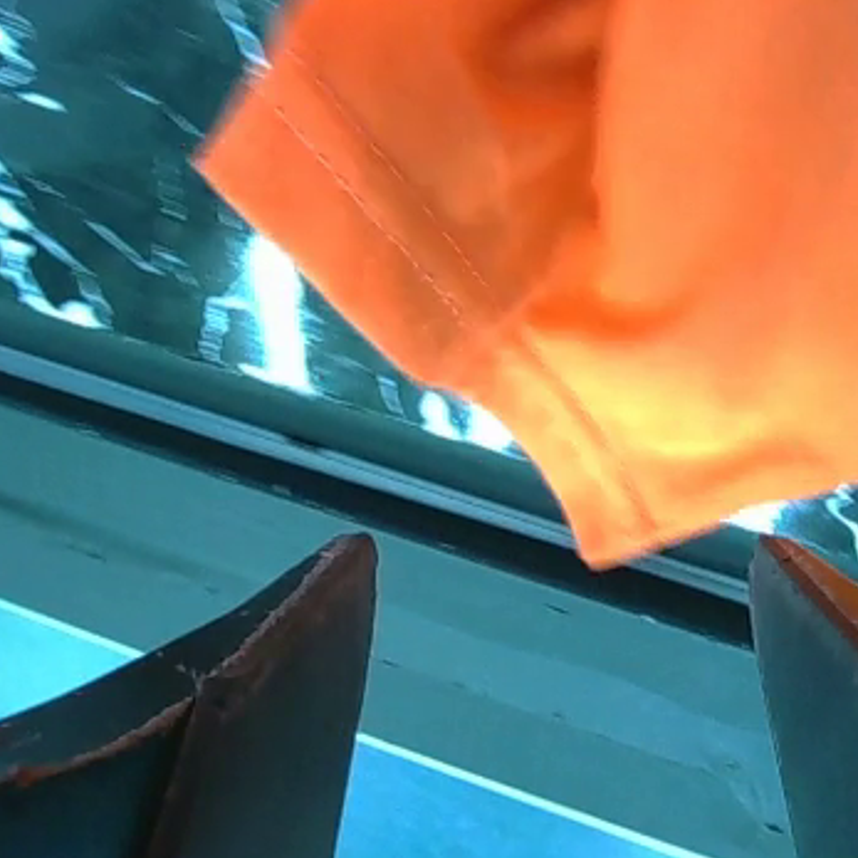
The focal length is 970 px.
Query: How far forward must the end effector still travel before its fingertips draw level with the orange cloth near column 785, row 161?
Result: 1.9 inches
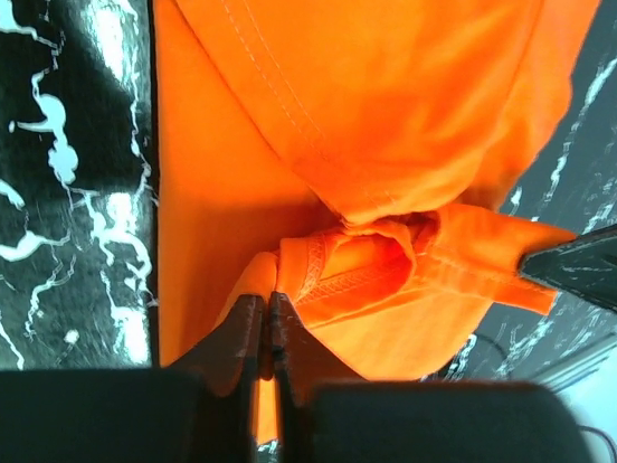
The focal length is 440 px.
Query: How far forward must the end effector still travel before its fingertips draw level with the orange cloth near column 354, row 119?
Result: 2.3 inches
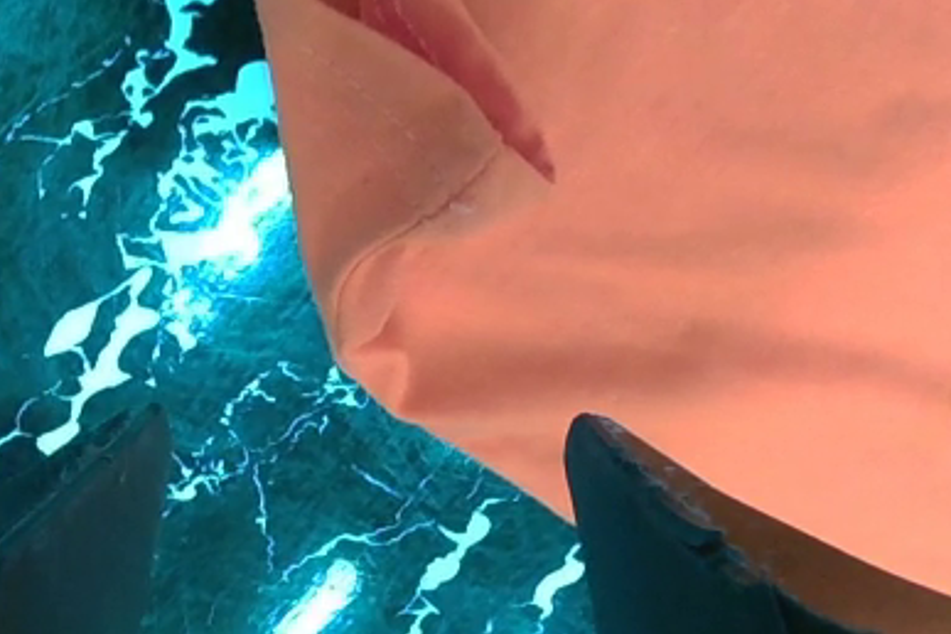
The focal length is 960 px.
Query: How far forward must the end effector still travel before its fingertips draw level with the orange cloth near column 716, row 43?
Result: 3.1 inches
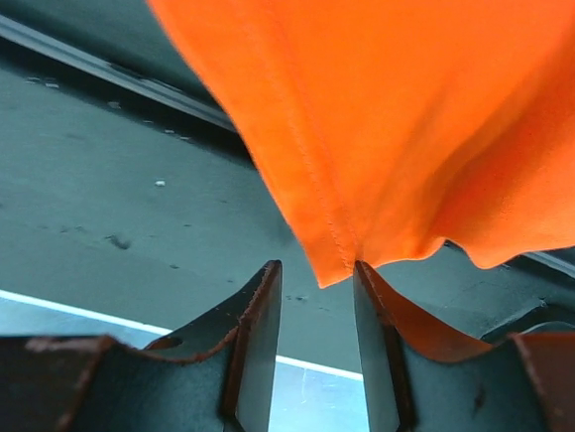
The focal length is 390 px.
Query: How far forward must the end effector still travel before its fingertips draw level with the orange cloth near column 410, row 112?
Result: 0.6 inches
